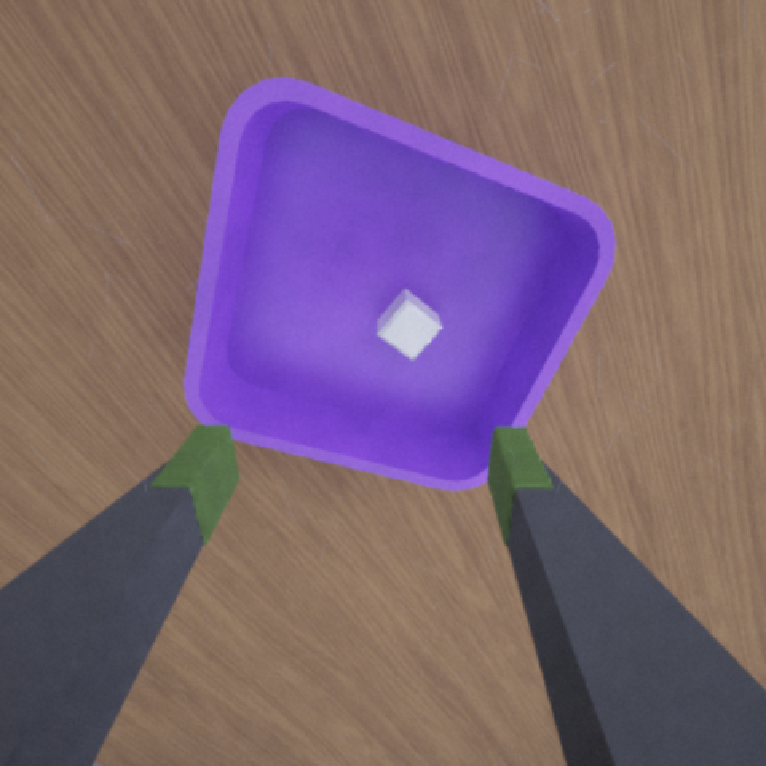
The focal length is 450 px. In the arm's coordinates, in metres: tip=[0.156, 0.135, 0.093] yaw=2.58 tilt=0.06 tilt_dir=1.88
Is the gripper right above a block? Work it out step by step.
Block: pixel (409, 324)
Going straight down, the gripper lands at: (369, 339)
Error right in the picture ≈ 0.017 m
Error up in the picture ≈ 0.014 m
Picture right, in the arm's axes = (cos(yaw), sin(yaw)) = (cos(2.58), sin(2.58)) = (-0.846, 0.533)
Picture up, in the arm's axes = (-sin(yaw), cos(yaw)) = (-0.533, -0.846)
Move = error right * picture right + error up * picture up = 0.017 * (-0.846, 0.533) + 0.014 * (-0.533, -0.846) = (-0.022, -0.003) m
Goal = tip + move = (0.156, 0.135) + (-0.022, -0.003) = (0.134, 0.132) m
Length of the move = sqrt((-0.022)^2 + (-0.003)^2) = 0.022 m
Lined up (within 0.02 m)? 0.022 >= 0.02, so no
